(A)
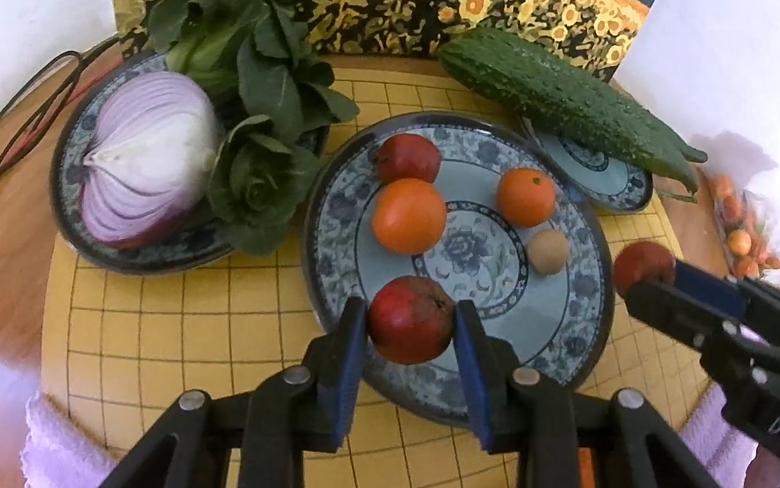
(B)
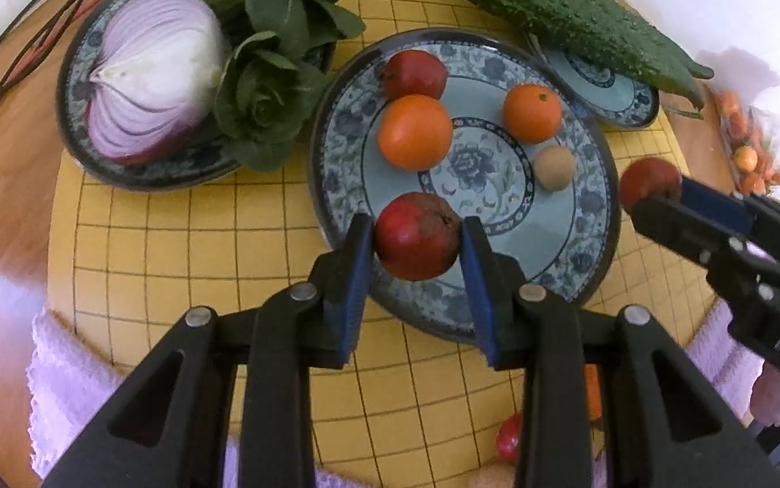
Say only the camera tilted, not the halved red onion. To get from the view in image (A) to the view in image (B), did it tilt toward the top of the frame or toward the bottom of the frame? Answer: Toward the bottom of the frame
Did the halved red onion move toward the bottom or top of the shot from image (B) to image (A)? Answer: Bottom
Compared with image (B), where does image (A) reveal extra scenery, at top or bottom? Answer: Top
